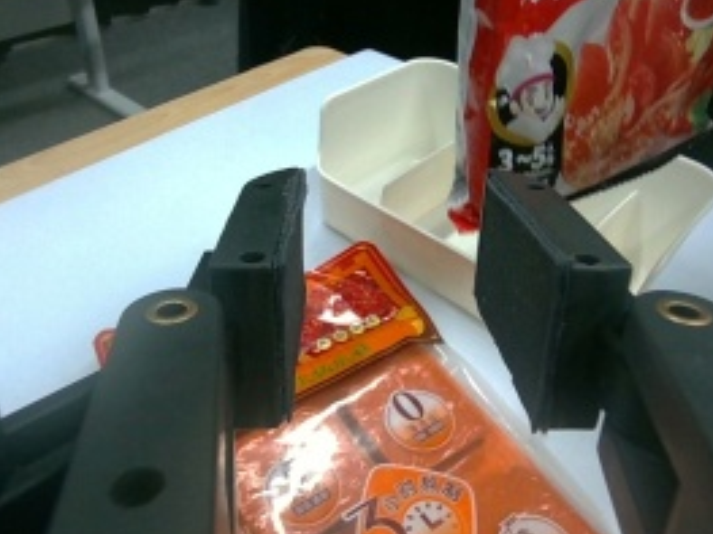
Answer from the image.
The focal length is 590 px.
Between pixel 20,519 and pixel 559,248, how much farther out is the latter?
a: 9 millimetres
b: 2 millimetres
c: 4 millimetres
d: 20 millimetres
d
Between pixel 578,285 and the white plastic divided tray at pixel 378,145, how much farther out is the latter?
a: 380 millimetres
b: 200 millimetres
a
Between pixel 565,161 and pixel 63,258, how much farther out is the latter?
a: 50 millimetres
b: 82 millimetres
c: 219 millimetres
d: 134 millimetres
d
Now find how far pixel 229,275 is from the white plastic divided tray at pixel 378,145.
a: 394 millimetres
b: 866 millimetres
a
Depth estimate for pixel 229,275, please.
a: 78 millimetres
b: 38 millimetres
a
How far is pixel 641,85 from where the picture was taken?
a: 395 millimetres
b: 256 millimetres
b
